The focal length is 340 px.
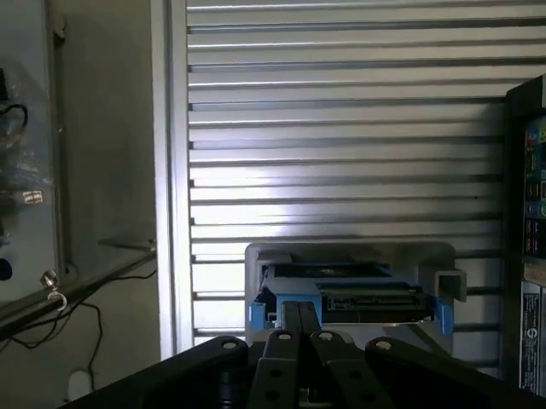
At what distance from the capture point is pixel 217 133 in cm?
35.0

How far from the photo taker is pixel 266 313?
7.64 inches

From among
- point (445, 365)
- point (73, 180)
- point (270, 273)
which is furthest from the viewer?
point (73, 180)

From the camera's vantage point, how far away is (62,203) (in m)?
1.175

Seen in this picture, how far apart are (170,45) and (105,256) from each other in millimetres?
1020

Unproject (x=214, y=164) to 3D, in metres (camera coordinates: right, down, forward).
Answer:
(-0.061, -0.046, 0.352)

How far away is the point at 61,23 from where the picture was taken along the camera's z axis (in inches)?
45.12

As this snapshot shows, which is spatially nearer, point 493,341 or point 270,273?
point 270,273

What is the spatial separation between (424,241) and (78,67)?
1.292 m

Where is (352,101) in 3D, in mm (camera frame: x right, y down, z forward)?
(82, -110, 344)

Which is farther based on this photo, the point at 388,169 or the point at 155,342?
the point at 155,342

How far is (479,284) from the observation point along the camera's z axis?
35.0 centimetres

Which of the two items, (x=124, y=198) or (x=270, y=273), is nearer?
(x=270, y=273)

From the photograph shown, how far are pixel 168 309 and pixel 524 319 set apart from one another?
0.360 meters

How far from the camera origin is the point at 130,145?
1.169 m

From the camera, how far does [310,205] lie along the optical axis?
0.349 m

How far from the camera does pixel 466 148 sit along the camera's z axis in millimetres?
343

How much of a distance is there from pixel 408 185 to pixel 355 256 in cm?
9.1

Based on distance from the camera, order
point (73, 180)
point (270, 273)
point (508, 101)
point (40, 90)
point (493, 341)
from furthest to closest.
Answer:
point (73, 180), point (40, 90), point (493, 341), point (508, 101), point (270, 273)

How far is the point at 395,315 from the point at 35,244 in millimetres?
1167

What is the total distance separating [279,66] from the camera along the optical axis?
346mm

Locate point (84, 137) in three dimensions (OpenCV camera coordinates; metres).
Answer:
(-0.666, -0.250, 1.176)

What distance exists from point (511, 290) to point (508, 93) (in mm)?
198
